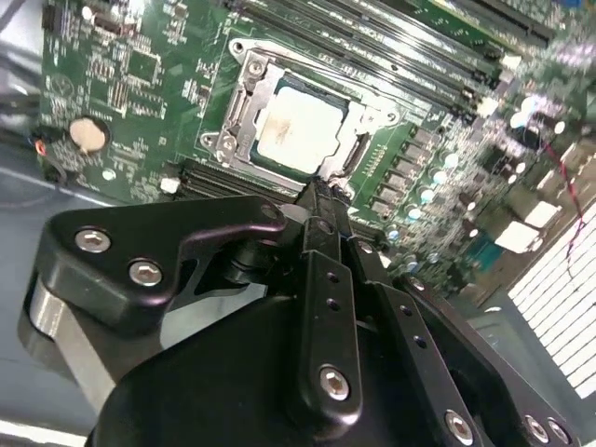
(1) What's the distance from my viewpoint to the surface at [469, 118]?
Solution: 202mm
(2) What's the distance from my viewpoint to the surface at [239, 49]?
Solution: 197mm
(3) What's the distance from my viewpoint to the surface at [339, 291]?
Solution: 87mm
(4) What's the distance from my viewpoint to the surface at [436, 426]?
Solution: 63mm
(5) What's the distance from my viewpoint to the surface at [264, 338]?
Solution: 74mm
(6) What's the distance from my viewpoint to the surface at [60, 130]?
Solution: 218mm
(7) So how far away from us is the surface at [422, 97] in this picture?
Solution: 208mm
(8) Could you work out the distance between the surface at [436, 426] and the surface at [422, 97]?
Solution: 186mm
